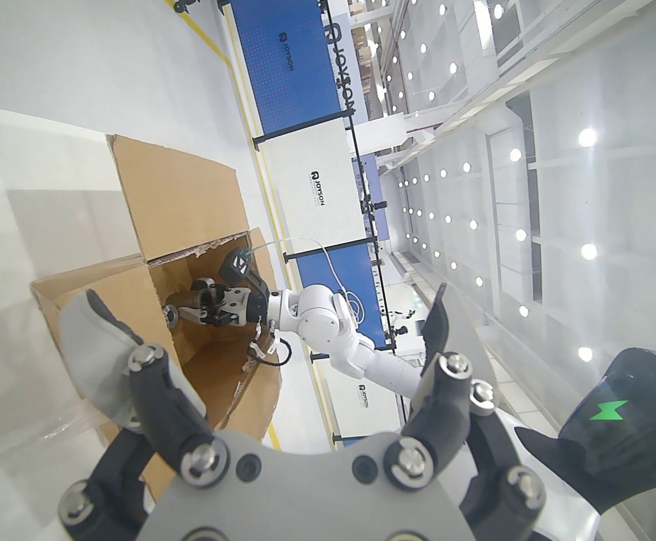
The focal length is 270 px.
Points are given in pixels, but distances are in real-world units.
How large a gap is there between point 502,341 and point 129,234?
22.844 feet

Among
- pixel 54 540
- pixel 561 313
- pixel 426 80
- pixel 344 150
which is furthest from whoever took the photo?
pixel 426 80

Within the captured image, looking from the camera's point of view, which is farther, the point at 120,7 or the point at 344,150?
the point at 344,150

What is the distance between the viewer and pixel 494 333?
6.115m

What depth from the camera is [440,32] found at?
18.313 ft

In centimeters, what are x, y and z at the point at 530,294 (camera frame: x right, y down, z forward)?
(377.4, 44.8, 517.9)

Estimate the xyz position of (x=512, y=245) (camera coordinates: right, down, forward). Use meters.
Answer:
(3.542, -0.486, 5.372)

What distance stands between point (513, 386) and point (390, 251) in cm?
425.2

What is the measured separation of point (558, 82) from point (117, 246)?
5887 millimetres

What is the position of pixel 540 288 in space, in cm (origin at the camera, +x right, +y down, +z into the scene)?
(385.3, 32.2, 502.8)

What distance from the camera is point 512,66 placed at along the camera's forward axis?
430.7 centimetres

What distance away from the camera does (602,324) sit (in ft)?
12.967

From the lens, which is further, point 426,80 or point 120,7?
point 426,80

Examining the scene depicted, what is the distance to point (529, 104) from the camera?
4542 millimetres

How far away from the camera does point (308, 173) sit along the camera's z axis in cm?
307.8

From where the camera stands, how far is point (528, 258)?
510.9 cm

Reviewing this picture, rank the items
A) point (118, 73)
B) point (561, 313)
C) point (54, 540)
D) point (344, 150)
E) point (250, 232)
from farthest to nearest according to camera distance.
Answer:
point (561, 313), point (344, 150), point (118, 73), point (250, 232), point (54, 540)

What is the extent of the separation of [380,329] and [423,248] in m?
5.019

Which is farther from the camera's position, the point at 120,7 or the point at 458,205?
the point at 458,205

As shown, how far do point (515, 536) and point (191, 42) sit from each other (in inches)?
114.64

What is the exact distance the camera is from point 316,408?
3.577 m

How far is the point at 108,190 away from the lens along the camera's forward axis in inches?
15.65

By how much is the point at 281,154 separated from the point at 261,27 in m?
1.315
